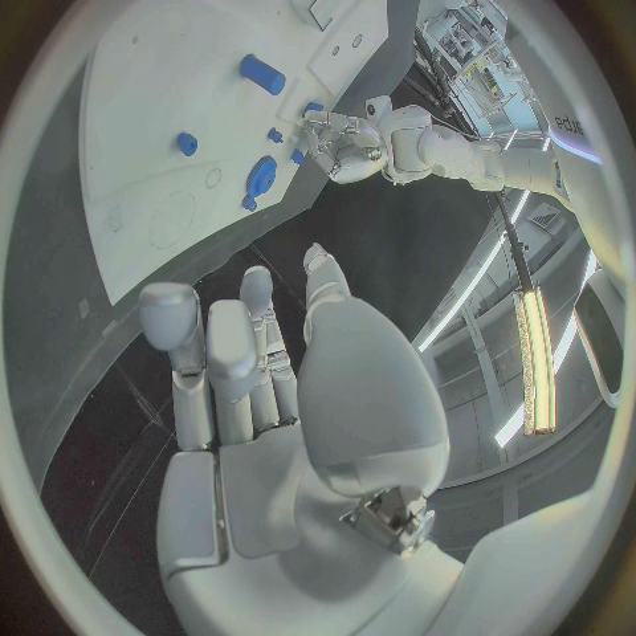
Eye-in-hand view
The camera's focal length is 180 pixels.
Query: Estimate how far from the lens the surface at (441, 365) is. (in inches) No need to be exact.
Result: 86
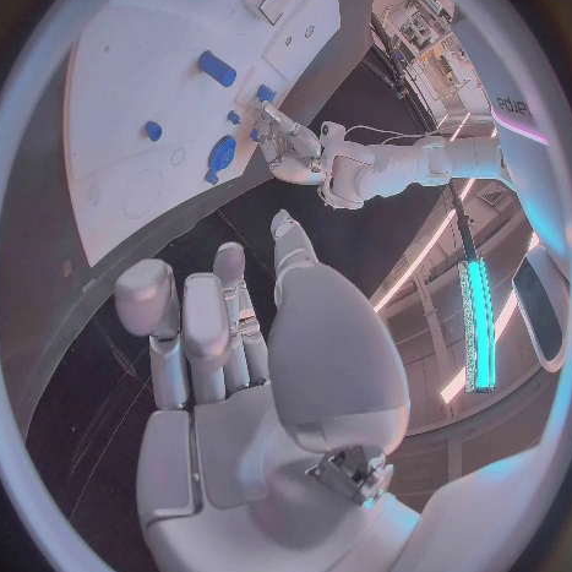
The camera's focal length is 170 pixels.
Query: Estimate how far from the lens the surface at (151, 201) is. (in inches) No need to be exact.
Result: 7
